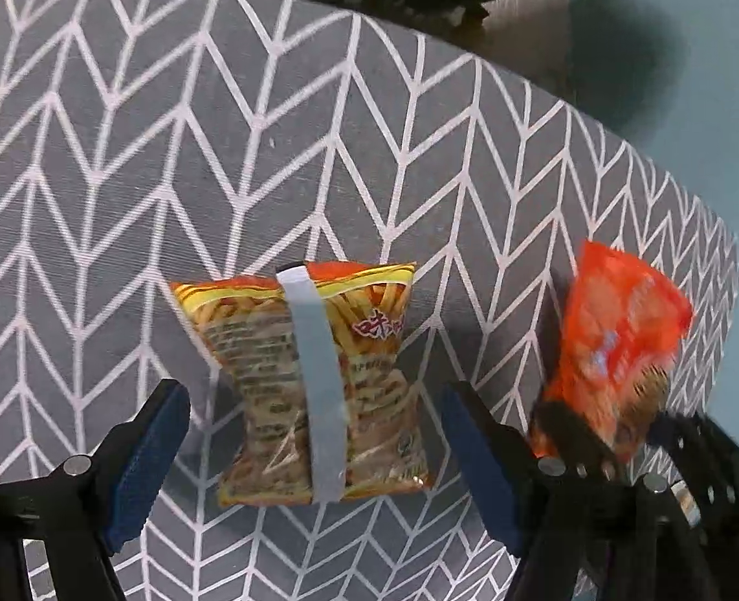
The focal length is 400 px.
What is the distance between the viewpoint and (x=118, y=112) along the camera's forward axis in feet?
0.344

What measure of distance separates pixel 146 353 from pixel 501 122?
0.166 m

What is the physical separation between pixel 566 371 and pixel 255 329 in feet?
0.443

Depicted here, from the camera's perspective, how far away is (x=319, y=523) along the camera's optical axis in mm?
165

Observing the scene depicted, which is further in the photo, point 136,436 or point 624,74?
point 624,74

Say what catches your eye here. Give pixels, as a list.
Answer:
- yellow bag [318, 385]

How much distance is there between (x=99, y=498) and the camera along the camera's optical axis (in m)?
0.060

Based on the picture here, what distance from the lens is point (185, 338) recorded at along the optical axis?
130 millimetres

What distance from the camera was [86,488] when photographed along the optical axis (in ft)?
0.199

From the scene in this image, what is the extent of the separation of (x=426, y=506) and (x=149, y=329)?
0.153 metres

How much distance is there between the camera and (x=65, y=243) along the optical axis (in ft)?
0.357

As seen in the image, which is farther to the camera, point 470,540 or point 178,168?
point 470,540

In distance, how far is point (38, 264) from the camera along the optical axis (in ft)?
0.349

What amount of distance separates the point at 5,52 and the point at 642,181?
0.316 metres

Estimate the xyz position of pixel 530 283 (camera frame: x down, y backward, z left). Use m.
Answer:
(-0.007, -0.169, -0.073)

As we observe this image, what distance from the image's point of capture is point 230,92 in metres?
0.116

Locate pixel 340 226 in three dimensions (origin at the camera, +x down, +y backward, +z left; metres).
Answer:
(-0.026, -0.138, 0.010)

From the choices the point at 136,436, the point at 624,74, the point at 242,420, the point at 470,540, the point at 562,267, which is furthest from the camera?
the point at 624,74
